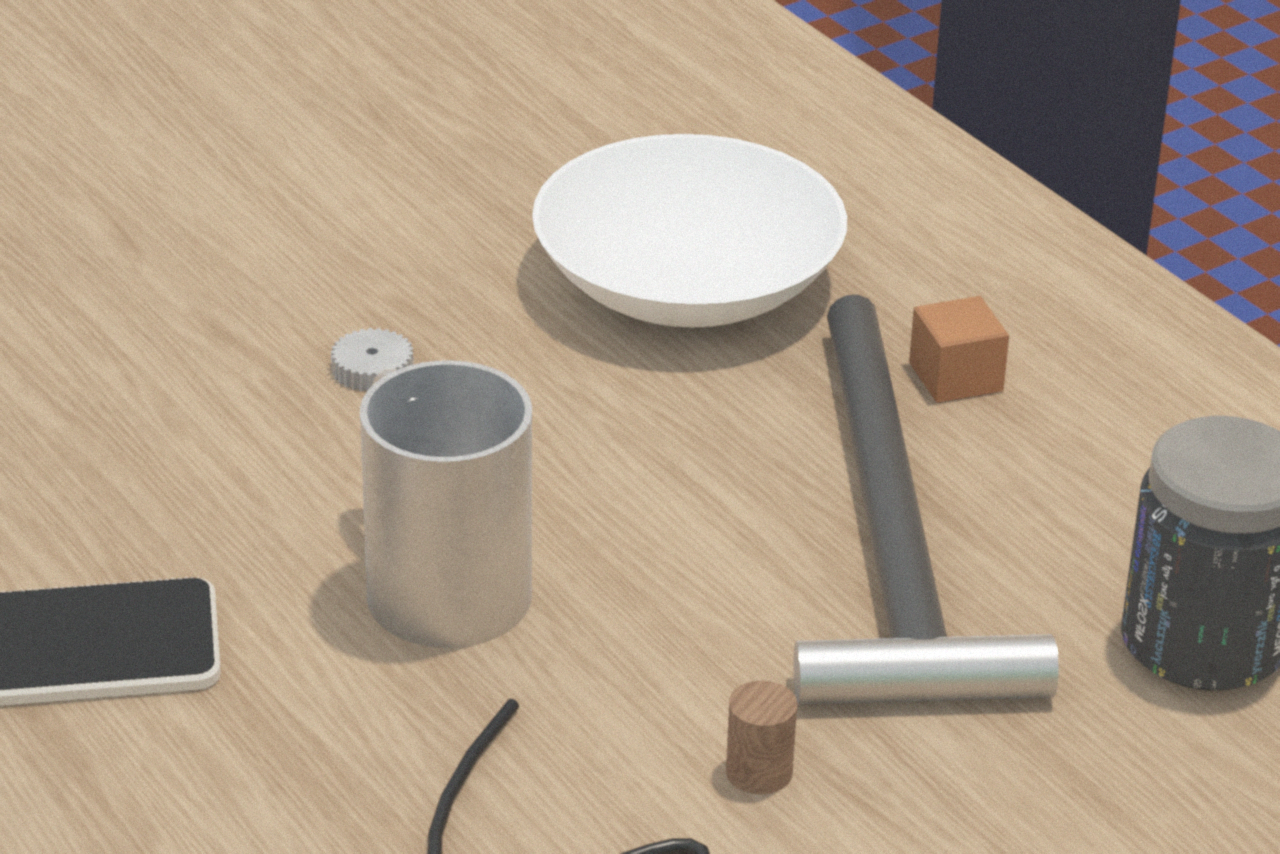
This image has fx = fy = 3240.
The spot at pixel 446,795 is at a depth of 1.33 meters.
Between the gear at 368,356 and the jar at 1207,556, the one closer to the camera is the jar.
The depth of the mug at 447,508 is 1.37 meters.
